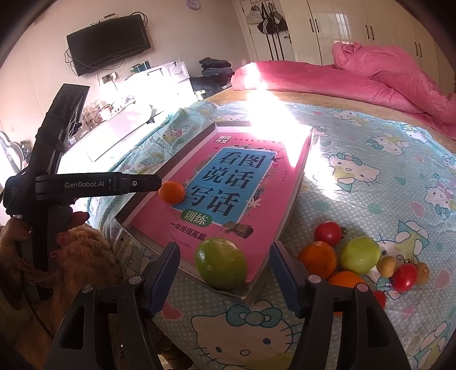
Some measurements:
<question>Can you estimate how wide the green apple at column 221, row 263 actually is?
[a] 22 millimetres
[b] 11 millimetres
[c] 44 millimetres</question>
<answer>[c]</answer>
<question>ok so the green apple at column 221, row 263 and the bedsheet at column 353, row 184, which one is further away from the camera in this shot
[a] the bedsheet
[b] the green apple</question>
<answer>[a]</answer>
